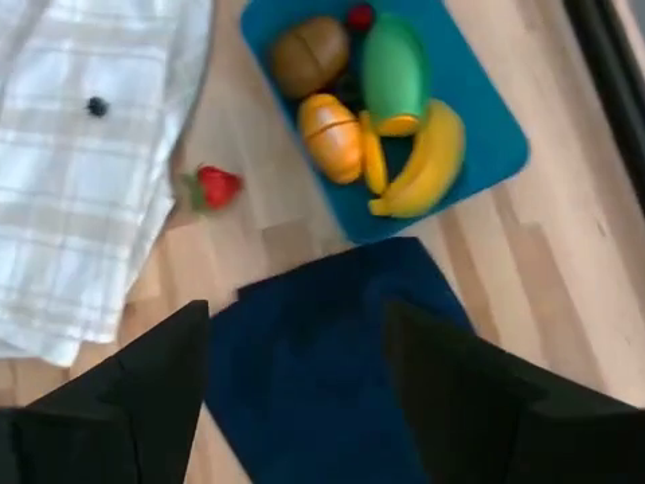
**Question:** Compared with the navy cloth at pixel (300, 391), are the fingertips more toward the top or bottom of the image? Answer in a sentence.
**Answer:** The fingertips are nearer the top of the image than the navy cloth at pixel (300, 391).

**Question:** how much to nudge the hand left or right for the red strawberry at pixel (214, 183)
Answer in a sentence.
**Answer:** Centering the tool tip on the red strawberry at pixel (214, 183) calls for a sideways translation of 45mm to the left.

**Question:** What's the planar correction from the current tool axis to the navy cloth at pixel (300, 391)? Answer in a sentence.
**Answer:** The in-plane displacement from the gripper axis to the navy cloth at pixel (300, 391) amounts to 19mm to the right and 159mm down.

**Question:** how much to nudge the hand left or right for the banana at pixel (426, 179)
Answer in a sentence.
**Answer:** Centering the tool tip on the banana at pixel (426, 179) calls for a sideways translation of 105mm to the right.

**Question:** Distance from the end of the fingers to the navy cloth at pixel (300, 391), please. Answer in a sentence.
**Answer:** The distance from the fingertips to the navy cloth is 231mm.

